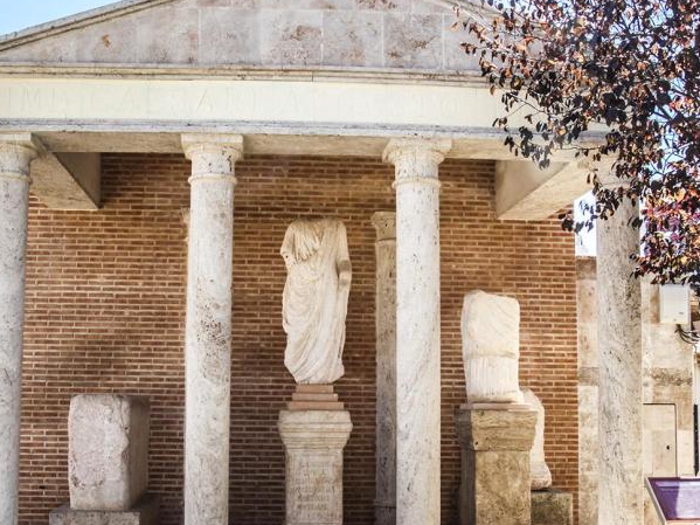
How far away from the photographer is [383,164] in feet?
42.0

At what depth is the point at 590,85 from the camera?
22.2 feet

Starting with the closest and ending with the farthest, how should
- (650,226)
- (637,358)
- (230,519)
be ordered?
1. (650,226)
2. (637,358)
3. (230,519)

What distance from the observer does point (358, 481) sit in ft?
40.2

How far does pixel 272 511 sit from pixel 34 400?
10.6ft

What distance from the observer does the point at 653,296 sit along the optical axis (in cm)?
1221

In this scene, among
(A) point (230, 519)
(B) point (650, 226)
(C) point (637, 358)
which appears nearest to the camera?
(B) point (650, 226)

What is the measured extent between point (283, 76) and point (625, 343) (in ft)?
13.4

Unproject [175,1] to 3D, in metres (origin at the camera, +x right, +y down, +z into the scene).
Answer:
(-1.64, -2.46, 9.30)

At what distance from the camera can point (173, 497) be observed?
39.2 feet

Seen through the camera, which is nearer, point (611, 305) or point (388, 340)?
point (611, 305)

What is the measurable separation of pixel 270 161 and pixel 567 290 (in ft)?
13.7

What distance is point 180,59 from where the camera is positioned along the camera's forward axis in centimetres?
927

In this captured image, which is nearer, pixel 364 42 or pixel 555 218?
pixel 364 42

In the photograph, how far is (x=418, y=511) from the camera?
8.94 metres

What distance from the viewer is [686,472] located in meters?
12.0

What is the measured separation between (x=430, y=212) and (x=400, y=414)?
1.92 m

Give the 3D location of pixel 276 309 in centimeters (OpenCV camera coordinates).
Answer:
(-93, 59, 1237)

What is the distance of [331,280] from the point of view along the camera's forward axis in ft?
34.7

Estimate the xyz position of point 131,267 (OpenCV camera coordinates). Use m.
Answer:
(-2.74, 0.06, 12.29)

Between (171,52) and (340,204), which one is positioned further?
(340,204)

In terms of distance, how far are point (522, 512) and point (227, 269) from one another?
3.86m

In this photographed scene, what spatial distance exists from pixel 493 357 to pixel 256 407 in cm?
341
